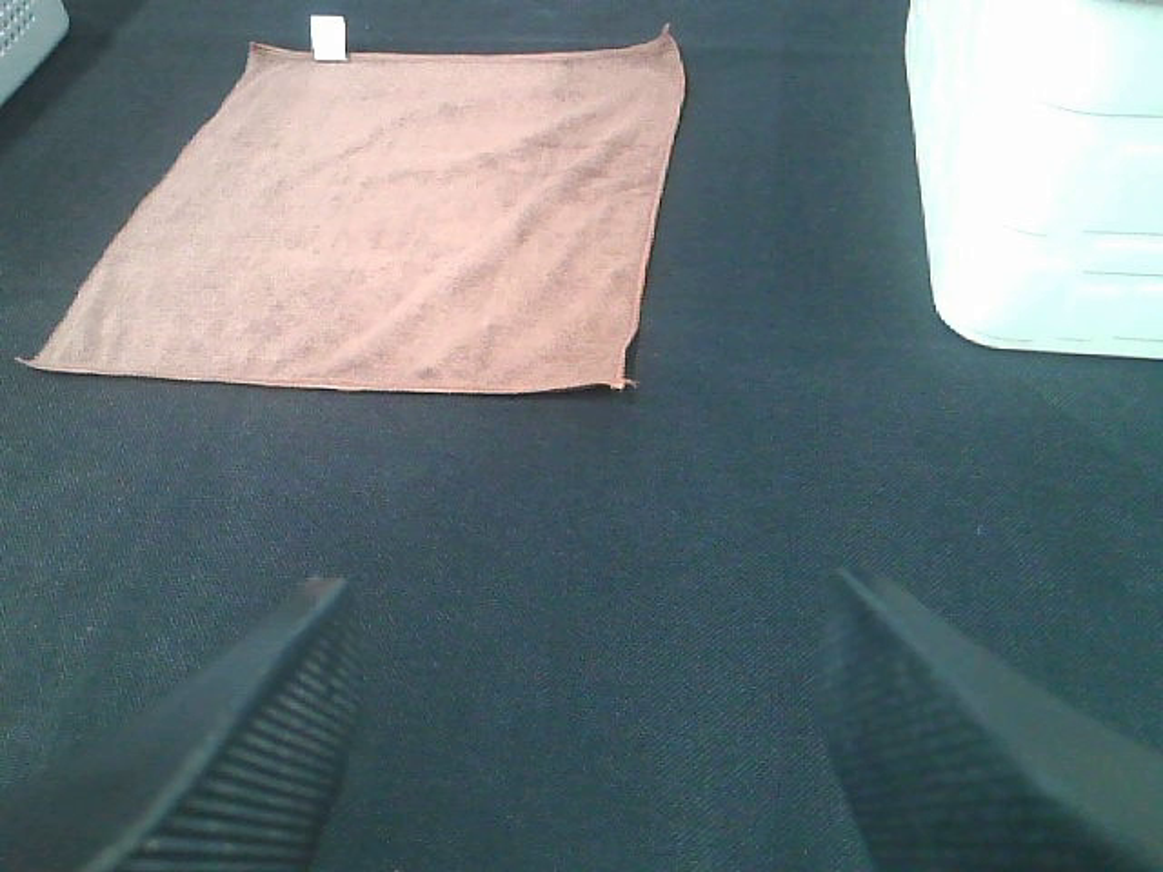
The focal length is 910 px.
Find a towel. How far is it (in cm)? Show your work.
Position in the image: (382, 222)
Endpoints: (123, 227), (657, 209)
Span in pixels = √((657 − 123)² + (227 − 209)²) = 534 px
Physical span ≈ 33.1 cm
Distance = focal length × physical span ÷ span in pixels = 910 × 33.1 ÷ 534 = 56.4 cm
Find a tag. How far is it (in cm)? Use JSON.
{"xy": [329, 28], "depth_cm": 69.4}
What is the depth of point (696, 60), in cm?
65.1
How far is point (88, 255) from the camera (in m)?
0.555
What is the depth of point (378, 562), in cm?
40.9
